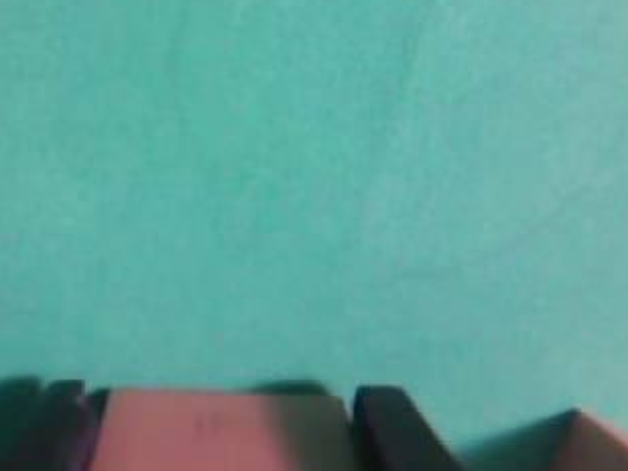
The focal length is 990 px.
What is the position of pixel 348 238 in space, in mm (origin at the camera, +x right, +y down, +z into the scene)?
(4, 0, 130)

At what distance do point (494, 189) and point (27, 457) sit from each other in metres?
0.07

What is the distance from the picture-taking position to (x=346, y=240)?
0.13m

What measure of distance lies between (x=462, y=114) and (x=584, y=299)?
0.03m

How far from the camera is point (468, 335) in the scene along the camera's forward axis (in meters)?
0.13

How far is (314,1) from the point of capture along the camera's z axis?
4.88 inches

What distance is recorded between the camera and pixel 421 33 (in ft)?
0.41

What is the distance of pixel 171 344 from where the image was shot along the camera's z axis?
0.423ft

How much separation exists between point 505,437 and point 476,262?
0.078ft

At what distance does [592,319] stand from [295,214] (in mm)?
42

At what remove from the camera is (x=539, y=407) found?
13.7cm

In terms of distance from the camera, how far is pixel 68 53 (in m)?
0.12

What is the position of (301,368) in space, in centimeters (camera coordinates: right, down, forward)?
(-0.2, 1.7, 13.2)

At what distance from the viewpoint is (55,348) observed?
12.7cm

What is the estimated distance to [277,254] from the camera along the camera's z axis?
0.423ft

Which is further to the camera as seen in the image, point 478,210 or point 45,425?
point 478,210

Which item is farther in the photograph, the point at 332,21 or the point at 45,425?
the point at 332,21

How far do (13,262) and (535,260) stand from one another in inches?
2.66

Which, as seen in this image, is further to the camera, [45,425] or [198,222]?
[198,222]

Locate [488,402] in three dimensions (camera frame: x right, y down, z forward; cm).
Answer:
(2.3, 2.2, 13.6)
